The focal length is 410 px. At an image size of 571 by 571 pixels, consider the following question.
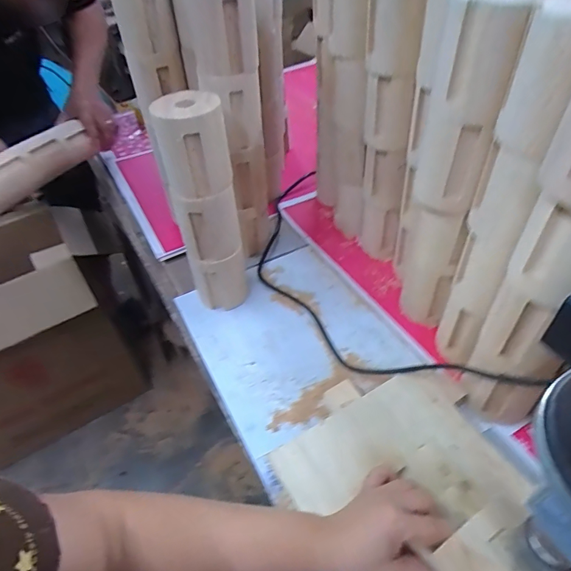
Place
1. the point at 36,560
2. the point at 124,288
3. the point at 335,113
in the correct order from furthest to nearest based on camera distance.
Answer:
the point at 124,288 → the point at 335,113 → the point at 36,560

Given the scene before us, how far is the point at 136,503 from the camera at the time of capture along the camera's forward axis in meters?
0.335

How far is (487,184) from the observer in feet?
1.328

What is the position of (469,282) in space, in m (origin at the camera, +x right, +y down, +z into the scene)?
(0.212, -0.004, 0.478)

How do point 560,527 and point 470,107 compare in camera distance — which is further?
point 470,107

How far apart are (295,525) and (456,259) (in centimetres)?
34.0

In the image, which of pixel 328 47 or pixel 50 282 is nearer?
pixel 328 47

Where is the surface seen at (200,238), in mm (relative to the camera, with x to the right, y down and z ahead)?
(-112, -61, 543)

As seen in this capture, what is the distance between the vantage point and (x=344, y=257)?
714 mm

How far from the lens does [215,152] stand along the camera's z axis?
486 millimetres

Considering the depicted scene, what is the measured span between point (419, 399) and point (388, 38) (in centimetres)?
43.0

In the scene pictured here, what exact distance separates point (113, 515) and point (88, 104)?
83.2 cm

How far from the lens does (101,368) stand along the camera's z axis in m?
1.171

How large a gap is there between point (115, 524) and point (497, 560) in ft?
0.926

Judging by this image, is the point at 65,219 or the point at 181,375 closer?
the point at 65,219

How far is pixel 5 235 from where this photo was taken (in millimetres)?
1083

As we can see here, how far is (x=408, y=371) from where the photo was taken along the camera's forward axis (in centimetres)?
50.4

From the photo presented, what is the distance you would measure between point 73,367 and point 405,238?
0.953 metres

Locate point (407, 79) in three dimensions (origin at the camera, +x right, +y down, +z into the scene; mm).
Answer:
(148, -250, 502)

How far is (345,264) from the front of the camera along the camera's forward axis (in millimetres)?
703

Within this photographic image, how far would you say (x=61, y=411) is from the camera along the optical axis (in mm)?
1173

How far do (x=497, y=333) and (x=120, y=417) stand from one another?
3.884 feet

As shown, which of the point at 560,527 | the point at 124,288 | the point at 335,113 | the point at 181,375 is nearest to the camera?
the point at 560,527
